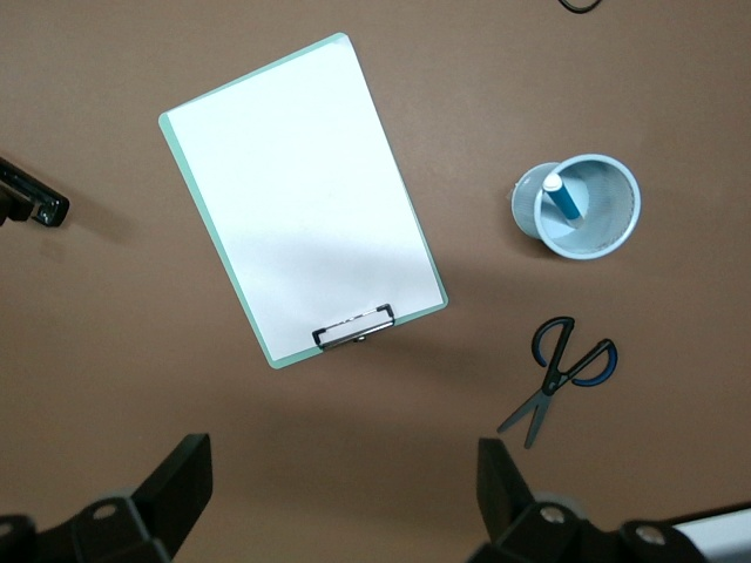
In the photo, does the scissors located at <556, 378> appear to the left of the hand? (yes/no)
no
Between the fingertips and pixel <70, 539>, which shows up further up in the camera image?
In the camera image, the fingertips appear further up.
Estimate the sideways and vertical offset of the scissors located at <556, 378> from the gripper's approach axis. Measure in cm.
Move the gripper 21.7 cm right and 8.8 cm down.
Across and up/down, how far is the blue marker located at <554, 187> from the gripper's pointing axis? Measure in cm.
Move 15.6 cm right and 11.4 cm up.
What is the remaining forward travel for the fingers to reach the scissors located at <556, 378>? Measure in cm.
34.0 cm more.
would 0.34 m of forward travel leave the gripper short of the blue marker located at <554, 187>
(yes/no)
no
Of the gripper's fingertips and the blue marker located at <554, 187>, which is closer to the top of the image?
The blue marker located at <554, 187> is nearer the top of the image than the gripper's fingertips.
